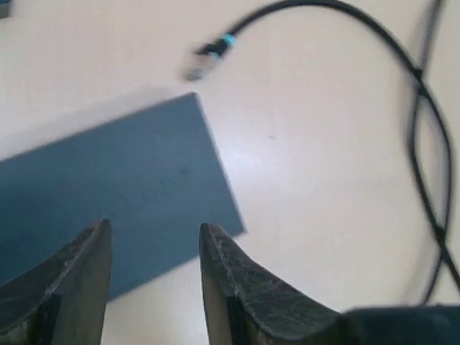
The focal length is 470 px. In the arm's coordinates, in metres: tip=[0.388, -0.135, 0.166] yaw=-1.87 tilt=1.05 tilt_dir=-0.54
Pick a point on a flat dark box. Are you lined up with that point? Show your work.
Flat dark box: at (98, 186)
Spot straight below the gripper: (68, 233)
Offset right in the image ~ 0.012 m
Offset up in the image ~ 0.027 m
Image right, in the arm's axes = (cos(yaw), sin(yaw)) = (cos(-1.87), sin(-1.87)) = (-0.295, -0.956)
Image up, in the arm's axes = (-sin(yaw), cos(yaw)) = (0.956, -0.295)
Move = offset right * image right + offset up * image up = 0.012 * (-0.295, -0.956) + 0.027 * (0.956, -0.295) = (0.022, -0.019) m
New position = tip + move = (0.388, -0.135) + (0.022, -0.019) = (0.410, -0.154) m
Length of the move = sqrt(0.022**2 + (-0.019)**2) = 0.029 m
Lined up (within 0.02 m)? 0.029 >= 0.02, so no
